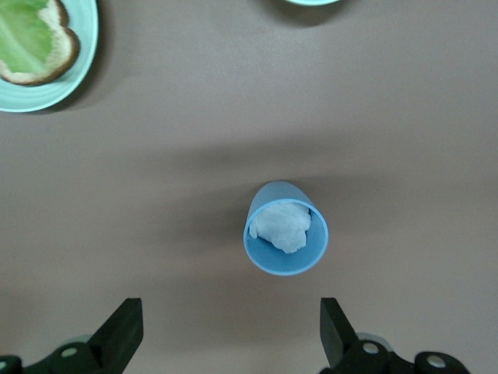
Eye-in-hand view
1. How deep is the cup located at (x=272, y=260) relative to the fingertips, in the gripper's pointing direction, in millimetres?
150
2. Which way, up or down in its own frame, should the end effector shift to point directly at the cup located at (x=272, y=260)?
down
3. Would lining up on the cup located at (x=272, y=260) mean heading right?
yes
